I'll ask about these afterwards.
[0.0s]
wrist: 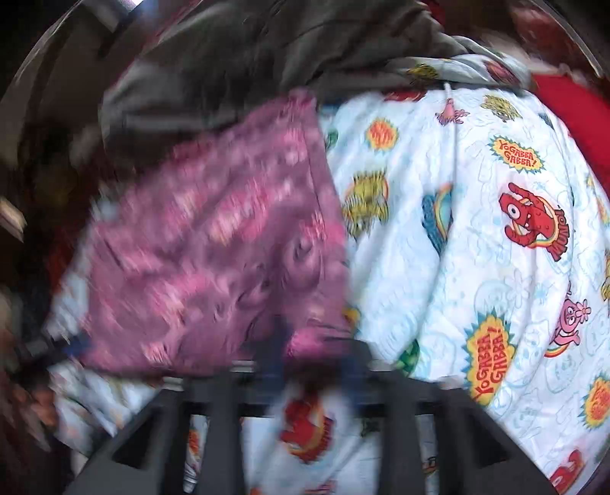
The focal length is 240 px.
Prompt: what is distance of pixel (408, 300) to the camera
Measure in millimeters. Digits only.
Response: 121

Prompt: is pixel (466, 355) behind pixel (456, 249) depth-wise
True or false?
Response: False

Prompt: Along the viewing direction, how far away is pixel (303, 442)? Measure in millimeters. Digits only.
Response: 101

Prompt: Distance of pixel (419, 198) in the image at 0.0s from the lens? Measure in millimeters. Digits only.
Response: 142

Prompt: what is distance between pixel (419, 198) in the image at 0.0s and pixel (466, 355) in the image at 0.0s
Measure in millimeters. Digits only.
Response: 103

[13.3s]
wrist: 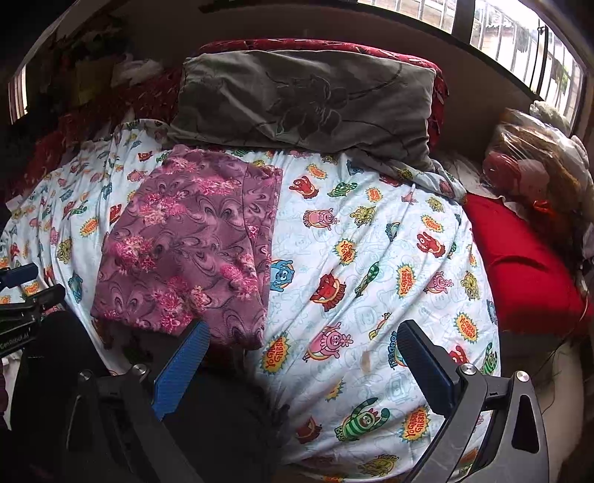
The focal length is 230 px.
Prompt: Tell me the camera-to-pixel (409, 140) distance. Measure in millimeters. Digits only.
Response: 418

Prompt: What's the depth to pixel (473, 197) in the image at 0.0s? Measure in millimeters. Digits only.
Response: 125

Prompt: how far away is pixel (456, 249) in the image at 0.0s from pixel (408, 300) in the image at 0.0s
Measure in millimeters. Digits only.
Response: 43

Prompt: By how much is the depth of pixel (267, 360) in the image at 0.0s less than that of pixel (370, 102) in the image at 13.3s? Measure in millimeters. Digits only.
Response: 303

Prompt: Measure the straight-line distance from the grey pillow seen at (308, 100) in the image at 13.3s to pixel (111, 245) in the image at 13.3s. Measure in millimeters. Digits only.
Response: 441

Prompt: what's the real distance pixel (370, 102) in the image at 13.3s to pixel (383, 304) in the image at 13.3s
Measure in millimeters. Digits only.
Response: 403

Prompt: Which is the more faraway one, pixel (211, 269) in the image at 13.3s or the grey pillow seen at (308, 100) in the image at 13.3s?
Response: grey pillow seen at (308, 100) in the image at 13.3s

